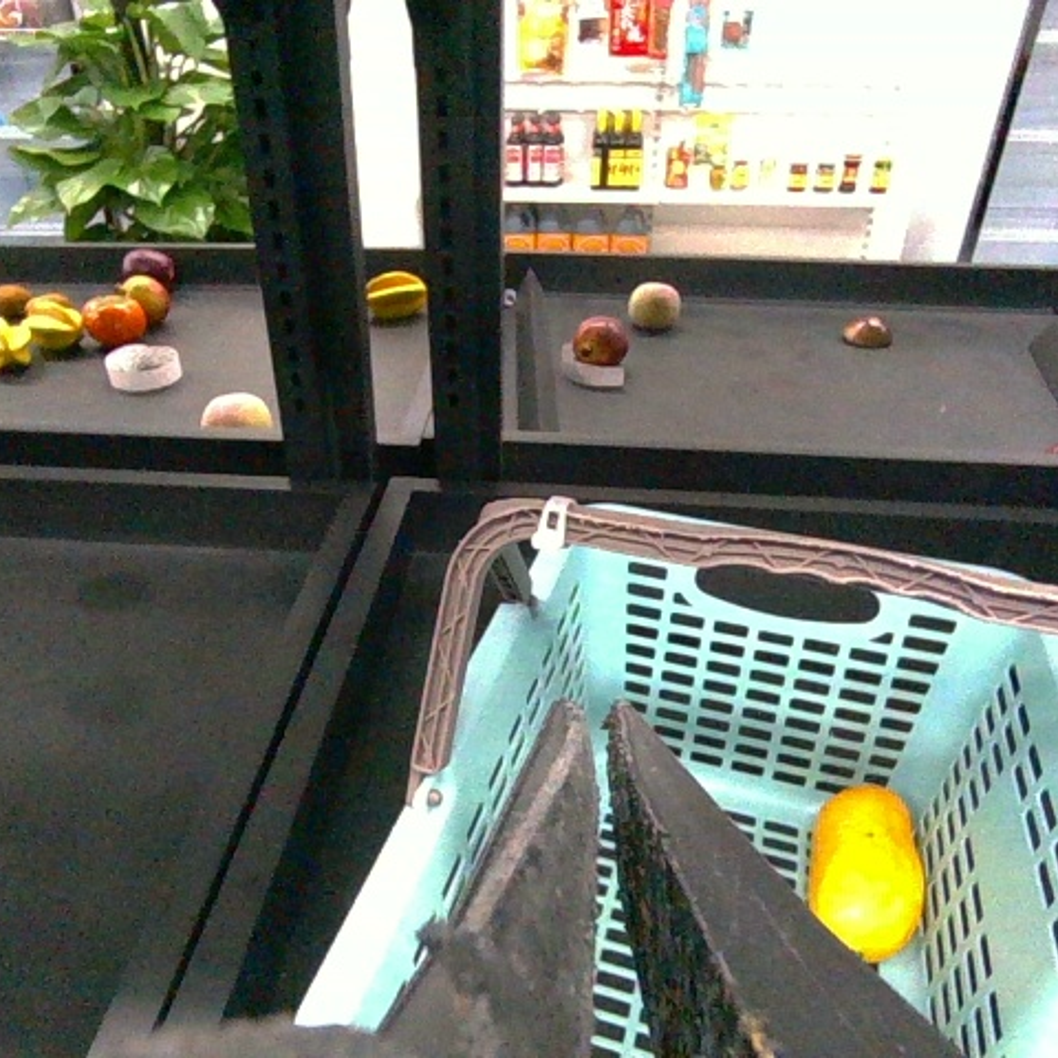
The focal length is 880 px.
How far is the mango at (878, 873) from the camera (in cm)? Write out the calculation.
True span ≈ 6.3 cm
Edge pixels: (807, 873), (924, 873)
Span in the image = 924 − 807 = 117 px
Depth = focal length × true span / span in the image = 880 × 6.3 / 117 = 47.4 cm
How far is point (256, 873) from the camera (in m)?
0.495
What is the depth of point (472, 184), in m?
0.709
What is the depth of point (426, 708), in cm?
35.4
